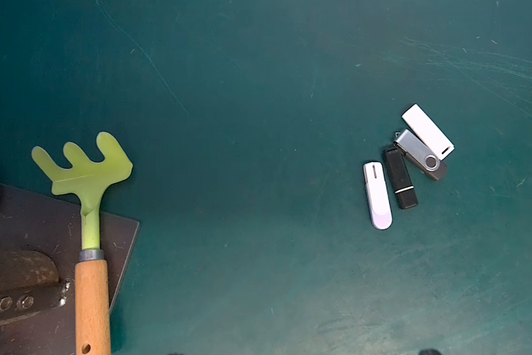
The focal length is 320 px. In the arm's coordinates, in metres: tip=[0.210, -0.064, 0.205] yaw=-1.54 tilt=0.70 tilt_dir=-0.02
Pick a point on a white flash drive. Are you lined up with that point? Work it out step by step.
White flash drive: at (378, 197)
Going straight down, the gripper lands at: (296, 275)
Error right in the image: about 0.075 m
Error up in the image: about 0.064 m
Image right, in the arm's axes = (cos(yaw), sin(yaw)) = (cos(-1.54), sin(-1.54)) = (0.031, -1.000)
Image up, in the arm's axes = (-sin(yaw), cos(yaw)) = (1.000, 0.031)
Move = error right * image right + error up * image up = 0.075 * (0.031, -1.000) + 0.064 * (1.000, 0.031) = (0.066, -0.073) m
Target = tip + move = (0.210, -0.064) + (0.066, -0.073) = (0.276, -0.137) m
Length of the move = sqrt(0.066^2 + (-0.073)^2) = 0.098 m
Lined up (within 0.02 m)? 0.098 >= 0.02, so no
